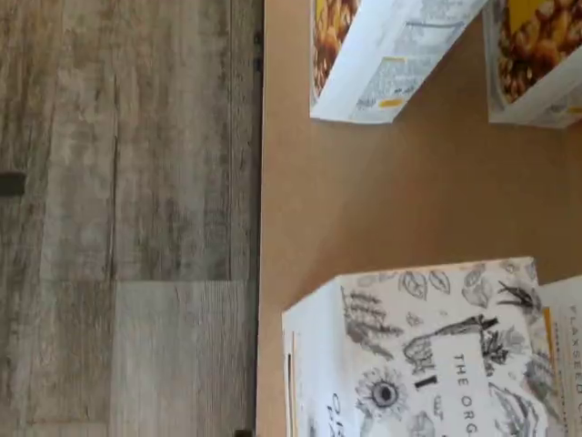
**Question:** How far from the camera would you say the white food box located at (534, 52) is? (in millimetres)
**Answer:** Depth: 331 millimetres.

